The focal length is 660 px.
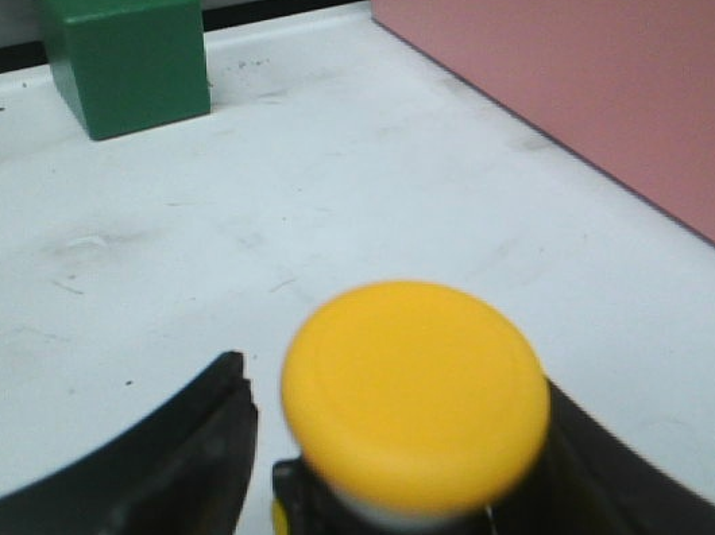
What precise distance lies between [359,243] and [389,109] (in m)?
0.090

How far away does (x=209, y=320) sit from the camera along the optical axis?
194mm

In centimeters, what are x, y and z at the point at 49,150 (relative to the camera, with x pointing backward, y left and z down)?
(-24.9, 11.3, -4.3)

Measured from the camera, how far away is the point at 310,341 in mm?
98

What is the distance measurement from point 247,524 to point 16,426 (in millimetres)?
63

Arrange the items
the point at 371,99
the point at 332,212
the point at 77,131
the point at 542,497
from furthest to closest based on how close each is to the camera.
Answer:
1. the point at 371,99
2. the point at 77,131
3. the point at 332,212
4. the point at 542,497

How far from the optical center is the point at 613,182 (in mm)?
256

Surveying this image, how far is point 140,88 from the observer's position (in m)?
0.250

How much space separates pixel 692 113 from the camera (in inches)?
8.37

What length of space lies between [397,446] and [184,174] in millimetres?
182

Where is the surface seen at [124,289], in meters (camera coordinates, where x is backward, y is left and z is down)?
(-0.201, 0.069, 0.006)

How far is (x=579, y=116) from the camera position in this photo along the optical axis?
0.828 feet

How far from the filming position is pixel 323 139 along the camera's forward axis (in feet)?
0.882

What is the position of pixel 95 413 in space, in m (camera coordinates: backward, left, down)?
(-0.169, 0.065, 0.036)

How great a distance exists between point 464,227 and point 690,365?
0.275 ft

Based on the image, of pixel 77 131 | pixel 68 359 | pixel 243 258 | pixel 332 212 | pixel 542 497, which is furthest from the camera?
pixel 77 131

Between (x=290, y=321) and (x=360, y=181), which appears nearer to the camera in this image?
(x=290, y=321)

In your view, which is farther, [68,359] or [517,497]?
[68,359]

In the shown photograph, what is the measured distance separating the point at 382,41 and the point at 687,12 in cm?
16.6

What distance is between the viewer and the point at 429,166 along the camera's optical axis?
0.259 meters

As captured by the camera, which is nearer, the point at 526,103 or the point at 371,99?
the point at 526,103

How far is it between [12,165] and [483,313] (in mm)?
203

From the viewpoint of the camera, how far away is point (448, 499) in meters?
0.084
